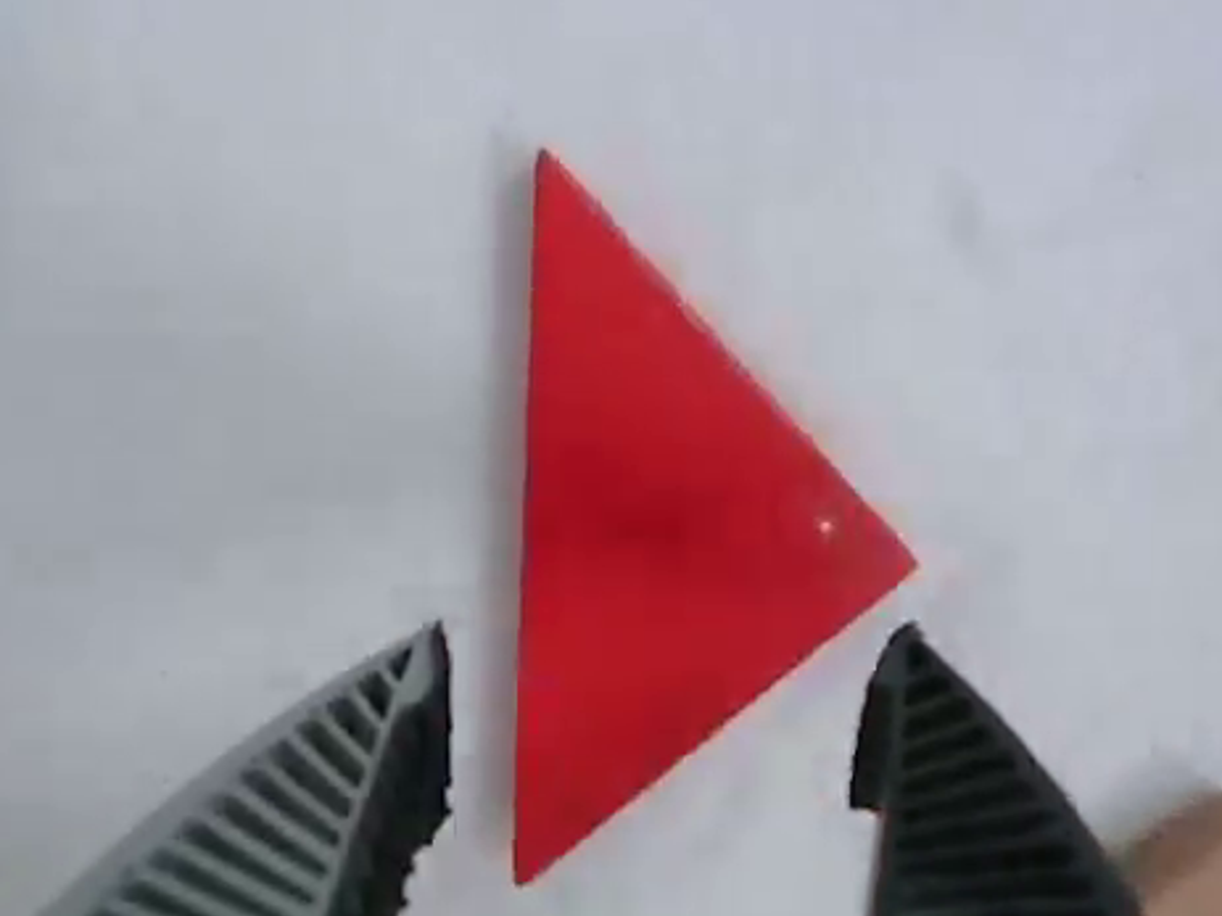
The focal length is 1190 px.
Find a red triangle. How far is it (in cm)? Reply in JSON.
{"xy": [703, 550], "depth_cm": 16.1}
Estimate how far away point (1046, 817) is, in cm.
9.6
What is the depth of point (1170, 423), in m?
0.160
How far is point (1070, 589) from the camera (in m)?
0.165
